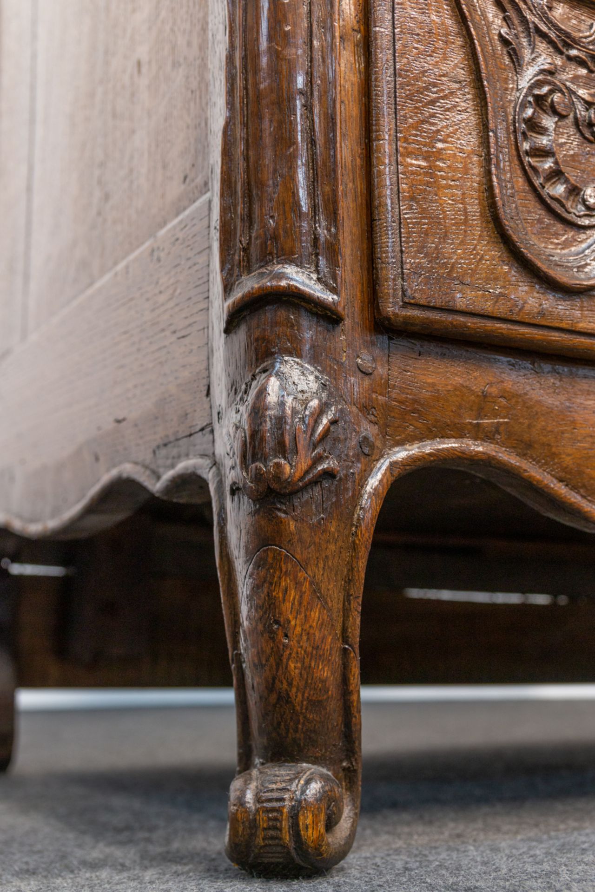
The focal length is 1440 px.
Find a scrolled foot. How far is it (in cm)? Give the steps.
Position in the image: (288, 821)
Endpoints: (229, 821), (356, 820)
Apparent span = sqrt((356 - 229)^2 + (821 - 820)^2) = 127 px
Real span: about 7.0 cm
Distance from the camera = focal length * real span / apparent span = 1440 * 7.0 / 127 = 79.4 cm
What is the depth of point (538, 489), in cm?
91.0
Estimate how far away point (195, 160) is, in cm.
97.1
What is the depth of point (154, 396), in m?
1.015
